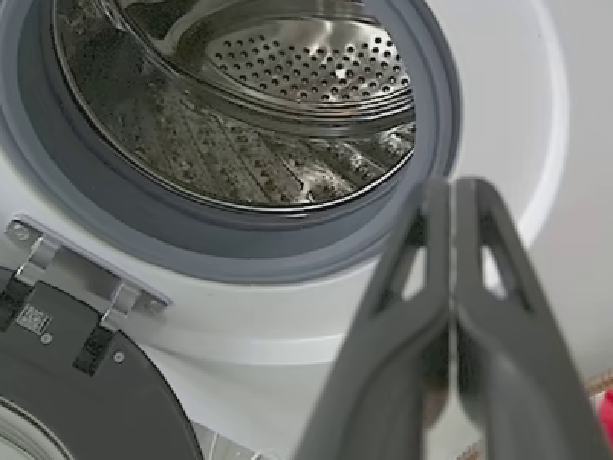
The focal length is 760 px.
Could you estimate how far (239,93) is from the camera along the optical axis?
3.290 ft

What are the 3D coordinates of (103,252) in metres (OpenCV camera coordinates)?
(-0.167, 0.017, 0.676)

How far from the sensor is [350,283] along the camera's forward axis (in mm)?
650

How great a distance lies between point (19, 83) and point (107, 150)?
115 mm

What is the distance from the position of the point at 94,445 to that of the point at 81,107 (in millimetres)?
266

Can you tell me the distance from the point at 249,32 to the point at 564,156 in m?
0.533

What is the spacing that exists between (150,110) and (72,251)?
28.9 cm

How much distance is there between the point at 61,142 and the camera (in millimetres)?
632

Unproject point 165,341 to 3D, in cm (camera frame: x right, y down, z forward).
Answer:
(-12.3, 9.8, 72.0)

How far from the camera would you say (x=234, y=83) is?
99.5 centimetres

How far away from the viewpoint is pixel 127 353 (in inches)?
26.33

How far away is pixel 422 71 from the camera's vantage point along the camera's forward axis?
49.5cm

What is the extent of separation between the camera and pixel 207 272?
2.213 ft

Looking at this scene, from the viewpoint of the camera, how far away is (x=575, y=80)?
1.511 feet

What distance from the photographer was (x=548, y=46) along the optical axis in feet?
1.521

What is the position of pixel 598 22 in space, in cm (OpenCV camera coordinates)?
(17.5, -12.6, 43.1)
